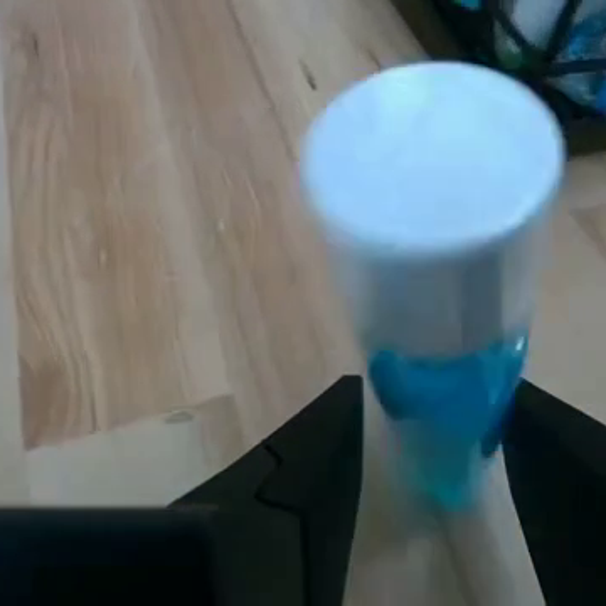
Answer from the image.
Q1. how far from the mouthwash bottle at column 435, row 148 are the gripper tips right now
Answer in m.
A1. My estimate: 0.063 m.

